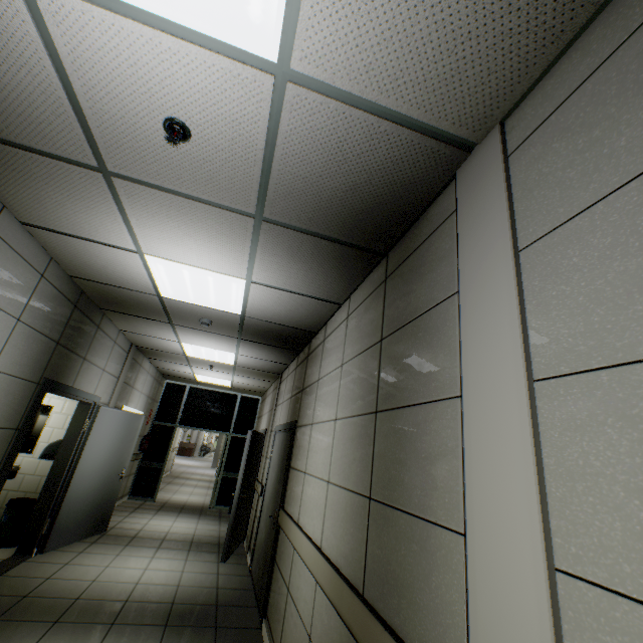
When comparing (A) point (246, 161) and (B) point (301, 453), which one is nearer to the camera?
(A) point (246, 161)

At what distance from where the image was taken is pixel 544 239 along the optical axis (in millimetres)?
1096

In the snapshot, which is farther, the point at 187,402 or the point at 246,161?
the point at 187,402

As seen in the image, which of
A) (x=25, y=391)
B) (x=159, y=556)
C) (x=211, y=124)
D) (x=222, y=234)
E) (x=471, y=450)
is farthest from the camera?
(x=159, y=556)

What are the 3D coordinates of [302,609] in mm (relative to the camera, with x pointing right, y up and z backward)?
(-143, -2219, -2479)

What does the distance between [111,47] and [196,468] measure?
2206cm

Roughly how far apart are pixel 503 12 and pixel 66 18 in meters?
1.69

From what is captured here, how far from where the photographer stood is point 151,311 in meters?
4.43

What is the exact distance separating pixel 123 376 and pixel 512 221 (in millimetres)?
6800

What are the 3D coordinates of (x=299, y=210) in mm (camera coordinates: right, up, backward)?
(-145, 745, -2156)

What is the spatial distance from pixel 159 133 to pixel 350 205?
1.14m

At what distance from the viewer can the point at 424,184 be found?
1.82 meters

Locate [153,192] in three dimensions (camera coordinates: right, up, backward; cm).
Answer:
(-115, 88, -219)

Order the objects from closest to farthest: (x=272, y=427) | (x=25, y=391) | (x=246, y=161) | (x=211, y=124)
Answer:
1. (x=211, y=124)
2. (x=246, y=161)
3. (x=25, y=391)
4. (x=272, y=427)

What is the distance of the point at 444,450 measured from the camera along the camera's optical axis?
4.38 feet

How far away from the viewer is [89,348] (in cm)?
461

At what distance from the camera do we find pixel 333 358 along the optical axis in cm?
331

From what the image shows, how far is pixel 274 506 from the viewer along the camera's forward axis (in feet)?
14.3

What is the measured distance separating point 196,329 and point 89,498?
3367mm

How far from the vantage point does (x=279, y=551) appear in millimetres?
3584

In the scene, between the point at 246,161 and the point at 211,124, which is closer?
the point at 211,124

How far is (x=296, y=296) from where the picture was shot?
3.37 meters

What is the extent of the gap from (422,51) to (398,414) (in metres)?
1.64
